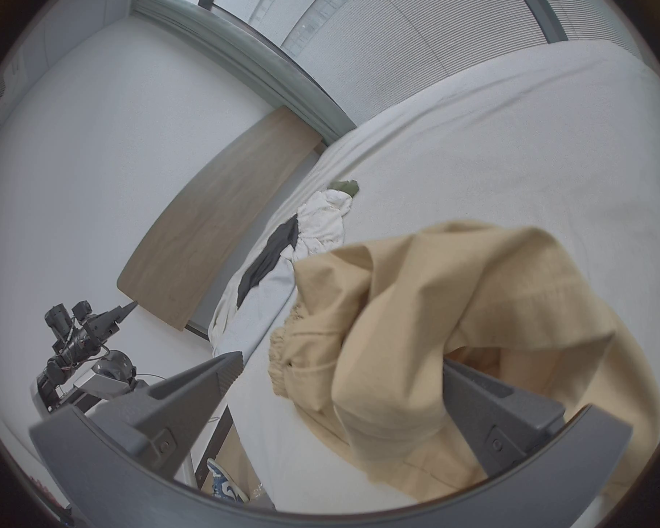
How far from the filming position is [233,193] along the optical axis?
88.8 cm

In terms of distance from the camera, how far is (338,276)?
171 mm

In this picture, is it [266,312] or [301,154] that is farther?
[301,154]

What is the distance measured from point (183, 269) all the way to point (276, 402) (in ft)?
2.64

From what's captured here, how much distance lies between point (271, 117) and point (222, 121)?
1.057ft

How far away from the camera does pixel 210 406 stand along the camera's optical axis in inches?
2.26

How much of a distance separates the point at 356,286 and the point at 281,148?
1.21m

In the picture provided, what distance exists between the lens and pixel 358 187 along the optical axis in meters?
0.46

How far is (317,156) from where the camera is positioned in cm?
132.7

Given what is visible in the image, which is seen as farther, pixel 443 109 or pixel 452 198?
pixel 443 109

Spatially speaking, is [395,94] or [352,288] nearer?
[352,288]

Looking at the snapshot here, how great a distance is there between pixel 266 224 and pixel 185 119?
846 mm

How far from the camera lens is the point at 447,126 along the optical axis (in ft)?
1.05

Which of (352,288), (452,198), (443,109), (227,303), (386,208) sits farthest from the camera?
(227,303)

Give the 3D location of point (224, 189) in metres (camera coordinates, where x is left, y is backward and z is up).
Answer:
(0.549, -0.861, 0.384)

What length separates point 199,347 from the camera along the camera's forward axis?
81.2 cm

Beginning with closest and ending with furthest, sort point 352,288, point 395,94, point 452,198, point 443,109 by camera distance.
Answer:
point 352,288
point 452,198
point 443,109
point 395,94

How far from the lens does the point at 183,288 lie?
73.2 cm

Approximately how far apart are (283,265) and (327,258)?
268mm

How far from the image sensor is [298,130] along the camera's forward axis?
112.6 centimetres

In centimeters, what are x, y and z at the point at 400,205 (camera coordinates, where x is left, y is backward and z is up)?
(-12.0, -29.9, 9.8)

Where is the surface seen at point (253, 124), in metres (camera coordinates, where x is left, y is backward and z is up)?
(0.515, -1.025, 0.937)

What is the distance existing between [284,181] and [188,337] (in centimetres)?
102.7
